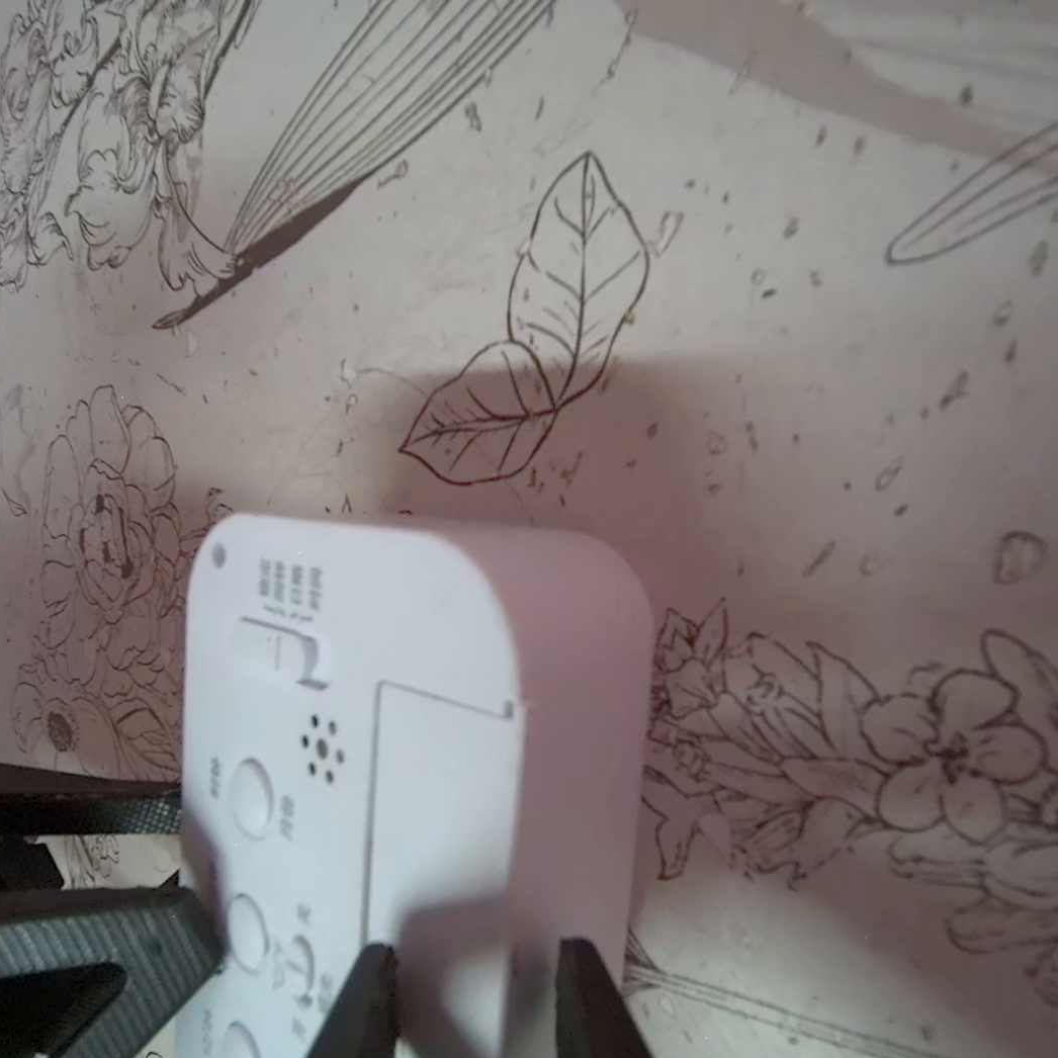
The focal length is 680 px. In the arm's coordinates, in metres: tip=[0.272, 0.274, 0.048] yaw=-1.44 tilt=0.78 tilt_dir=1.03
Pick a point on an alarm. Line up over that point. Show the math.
Alarm: pixel (426, 673)
Going straight down, the gripper lands at: (479, 984)
Gap right in the picture ≈ -0.005 m
Gap up in the picture ≈ 0.041 m
Picture right, in the arm's axes = (cos(yaw), sin(yaw)) = (cos(-1.44), sin(-1.44)) = (0.130, -0.991)
Picture up, in the arm's axes = (-sin(yaw), cos(yaw)) = (0.991, 0.130)
Move = gap right · picture right + gap up · picture up = -0.005 · (0.130, -0.991) + 0.041 · (0.991, 0.130) = (0.040, 0.010) m
Goal = tip + move = (0.272, 0.274) + (0.040, 0.010) = (0.312, 0.284) m
Distance to move = √(0.040² + 0.010²) = 0.041 m
Already lined up (within 0.02 m)? 0.041 ≥ 0.02, so no
